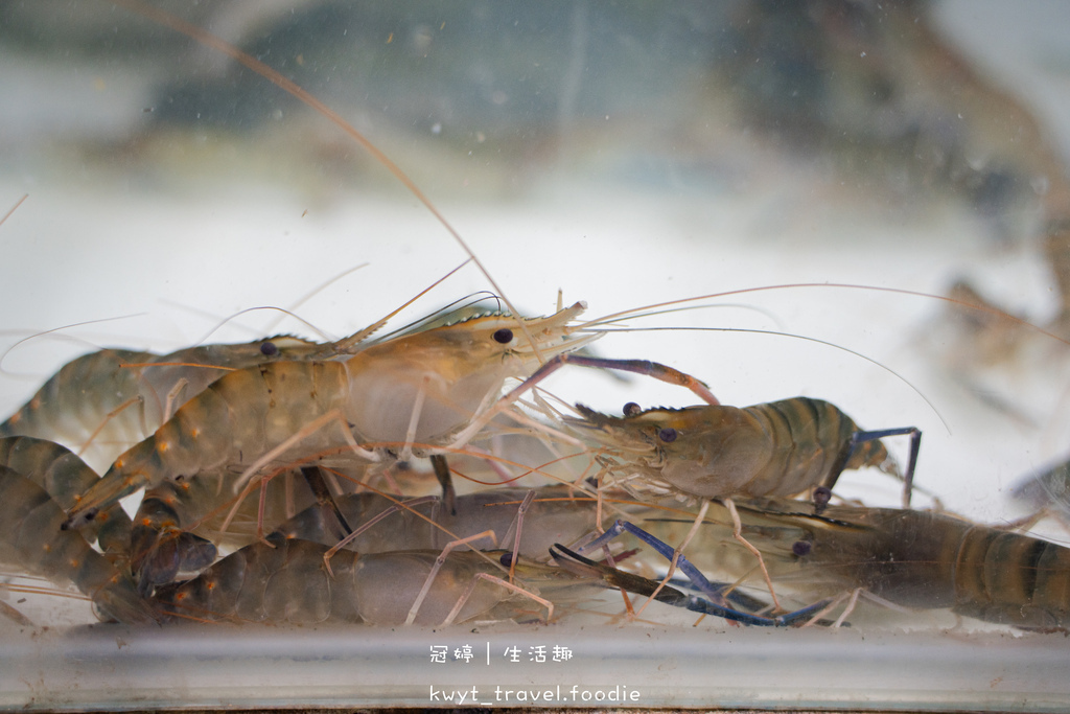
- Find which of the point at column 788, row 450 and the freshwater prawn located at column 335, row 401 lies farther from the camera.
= point at column 788, row 450
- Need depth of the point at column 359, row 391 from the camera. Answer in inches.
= 7.2
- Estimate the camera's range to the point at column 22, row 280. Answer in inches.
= 7.8
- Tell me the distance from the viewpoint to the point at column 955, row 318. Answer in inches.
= 8.2
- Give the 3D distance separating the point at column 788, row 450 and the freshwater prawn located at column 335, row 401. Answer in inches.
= 5.2
